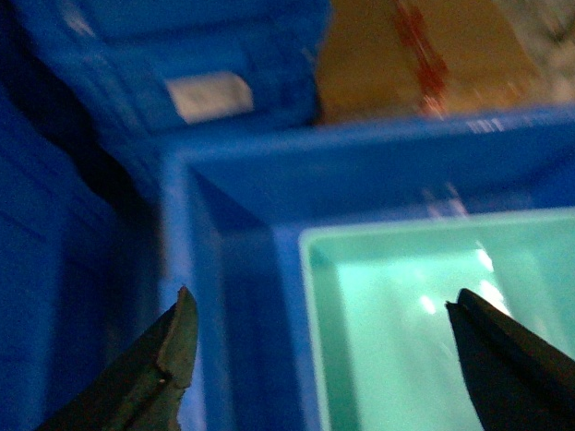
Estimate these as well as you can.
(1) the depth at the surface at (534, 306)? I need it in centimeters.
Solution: 41.6
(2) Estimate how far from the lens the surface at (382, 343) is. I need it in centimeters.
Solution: 39.2
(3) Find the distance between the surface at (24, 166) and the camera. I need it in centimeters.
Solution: 42.2
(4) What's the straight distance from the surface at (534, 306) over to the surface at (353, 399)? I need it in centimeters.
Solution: 23.5
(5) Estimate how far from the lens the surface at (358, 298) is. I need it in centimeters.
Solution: 40.9
